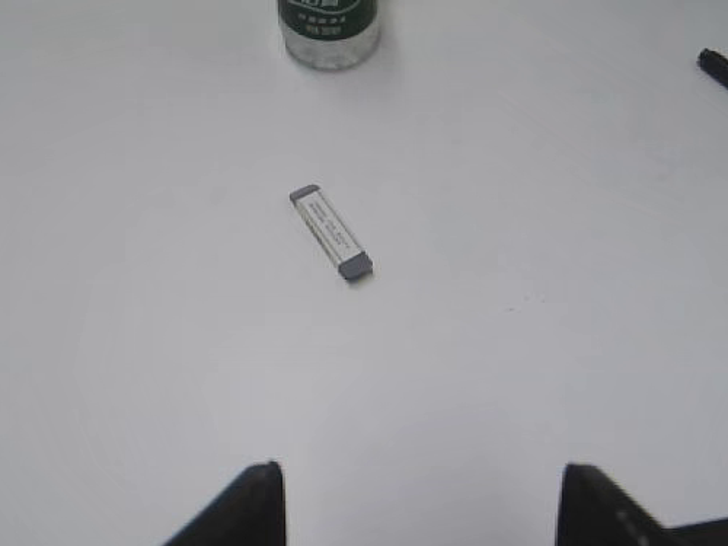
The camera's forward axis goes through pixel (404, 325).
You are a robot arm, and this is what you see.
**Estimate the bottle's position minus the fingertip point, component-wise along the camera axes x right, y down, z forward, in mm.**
(-43, -193, 282)

